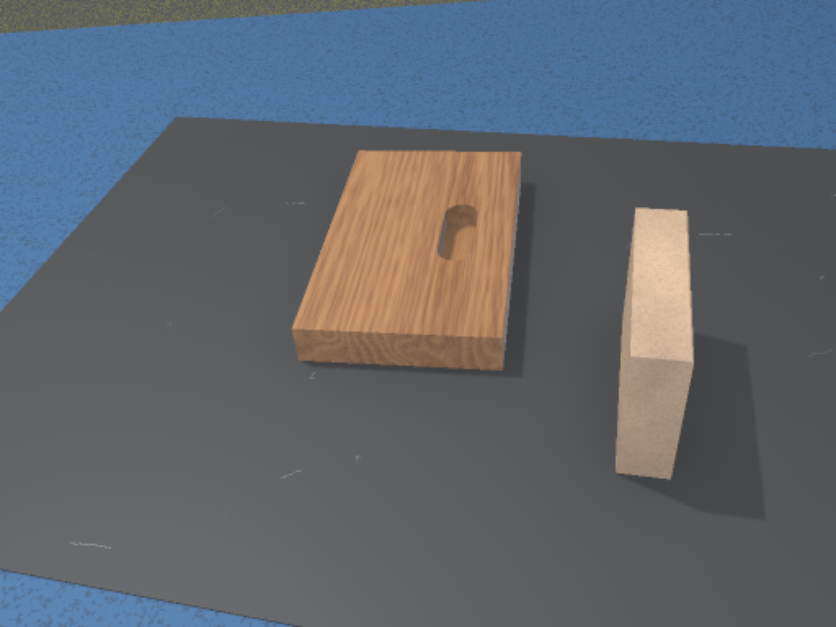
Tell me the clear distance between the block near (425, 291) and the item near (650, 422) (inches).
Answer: 2.3 inches
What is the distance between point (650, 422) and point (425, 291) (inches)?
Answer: 5.9 inches
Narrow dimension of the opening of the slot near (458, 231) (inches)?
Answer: 0.8 inches
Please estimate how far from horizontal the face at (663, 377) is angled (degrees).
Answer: 90 deg
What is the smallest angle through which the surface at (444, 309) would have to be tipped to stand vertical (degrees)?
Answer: 90 deg
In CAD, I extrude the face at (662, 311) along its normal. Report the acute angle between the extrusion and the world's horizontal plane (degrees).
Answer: 90 deg
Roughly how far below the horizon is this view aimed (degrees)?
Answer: 41 deg
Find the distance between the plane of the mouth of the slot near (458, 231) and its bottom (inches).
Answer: 0.6 inches
